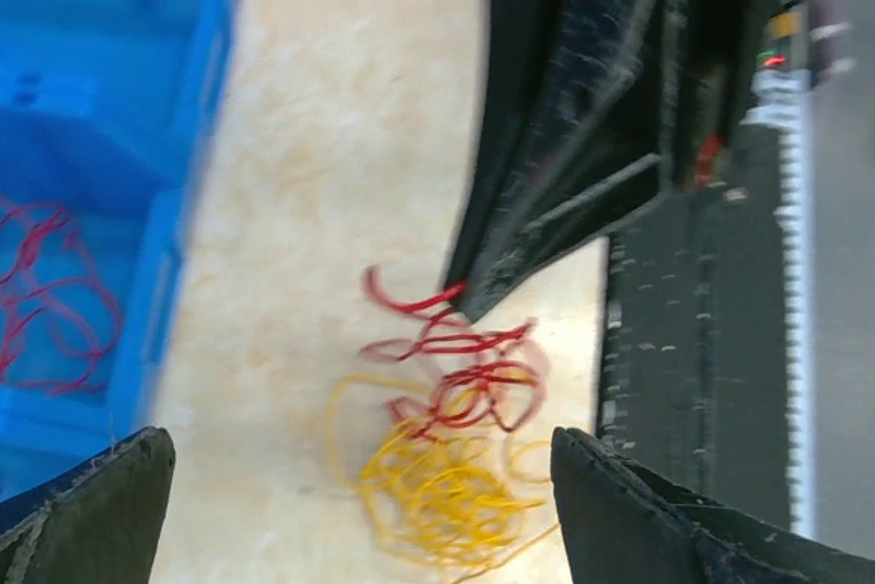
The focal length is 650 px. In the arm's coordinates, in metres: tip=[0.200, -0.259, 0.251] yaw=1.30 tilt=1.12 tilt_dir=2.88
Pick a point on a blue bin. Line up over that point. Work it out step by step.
Blue bin: pixel (26, 104)
Going straight down, the gripper lands at: (367, 499)
Offset right in the picture ≈ -0.161 m
Offset up in the picture ≈ 0.175 m
Picture right, in the arm's axes = (cos(yaw), sin(yaw)) = (cos(1.30), sin(1.30)) = (0.267, 0.964)
Picture up, in the arm's axes = (-sin(yaw), cos(yaw)) = (-0.964, 0.267)
Move = offset right · picture right + offset up · picture up = -0.161 · (0.267, 0.964) + 0.175 · (-0.964, 0.267) = (-0.212, -0.108) m
New position = tip + move = (0.200, -0.259) + (-0.212, -0.108) = (-0.012, -0.367) m
Distance to move = √((-0.212)² + (-0.108)²) = 0.238 m
Lined up to begin with (within 0.02 m)? 0.238 ≥ 0.02, so no
